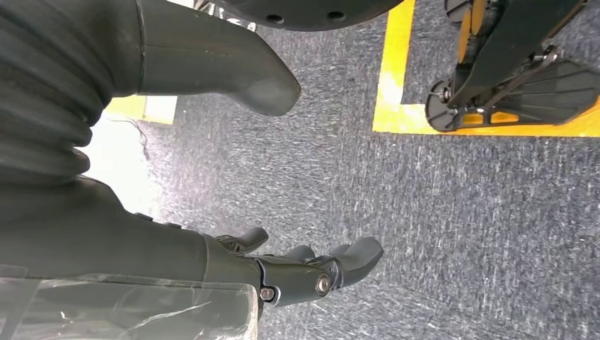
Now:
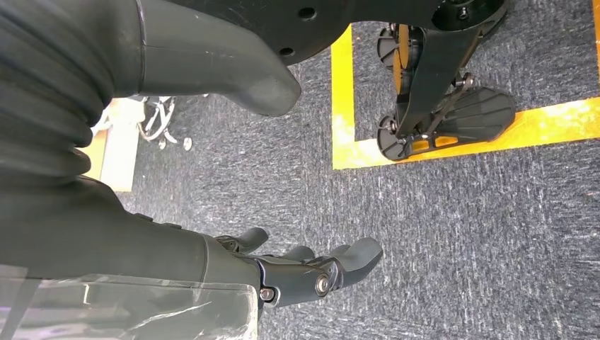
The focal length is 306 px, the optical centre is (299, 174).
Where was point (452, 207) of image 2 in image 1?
[494, 191]
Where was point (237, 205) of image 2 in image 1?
[270, 153]
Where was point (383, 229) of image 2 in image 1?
[415, 200]
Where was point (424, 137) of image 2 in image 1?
[479, 111]
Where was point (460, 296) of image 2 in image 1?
[483, 281]
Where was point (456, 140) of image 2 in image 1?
[516, 118]
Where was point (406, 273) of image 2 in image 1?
[430, 248]
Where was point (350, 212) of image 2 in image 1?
[383, 178]
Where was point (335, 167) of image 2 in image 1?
[374, 129]
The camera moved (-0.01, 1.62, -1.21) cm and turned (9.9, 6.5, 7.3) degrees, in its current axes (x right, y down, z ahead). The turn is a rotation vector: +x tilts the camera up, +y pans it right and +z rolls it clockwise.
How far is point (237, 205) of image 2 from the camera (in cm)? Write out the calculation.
In image 1: (270, 153)
Lens distortion: small
With the camera's turn undone = (270, 153) rotated by (-9.9, -6.5, -7.3) degrees = (235, 212)
Disparity in y = 212 − 205 = 7 px, too small to triangulate
Depth ≈ 77.2 cm
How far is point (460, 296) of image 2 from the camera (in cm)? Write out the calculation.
In image 1: (483, 281)
Lens distortion: small
With the camera's turn undone = (483, 281) rotated by (-9.9, -6.5, -7.3) degrees = (465, 312)
Disparity in y = 312 − 296 = 16 px
Pixels from centre = 312 − 174 = 138 px
Depth = (focal length × move down − pixels from centre × move ahead) / disparity = (306 × 1.62 − 138 × (-1.21)) / 16 = (495.72 − (-166.98)) / 16 = 662.7 / 16 = 41.4 cm
